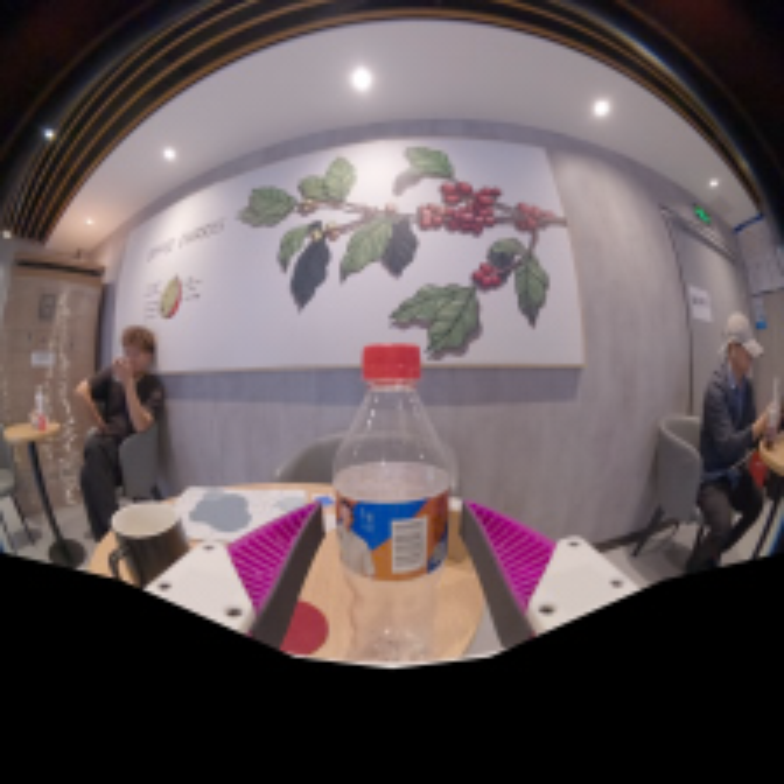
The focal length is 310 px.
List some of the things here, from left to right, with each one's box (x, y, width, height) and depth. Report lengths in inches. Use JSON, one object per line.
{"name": "small round wooden table", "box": [91, 483, 395, 179], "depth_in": 10.9}
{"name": "coffee plant wall picture", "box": [116, 136, 468, 235], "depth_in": 48.2}
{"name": "white paper sheet", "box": [175, 486, 133, 56], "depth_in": 16.9}
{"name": "gray chair", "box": [273, 434, 185, 60], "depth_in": 44.6}
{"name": "red round coaster", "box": [280, 602, 49, 52], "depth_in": 8.0}

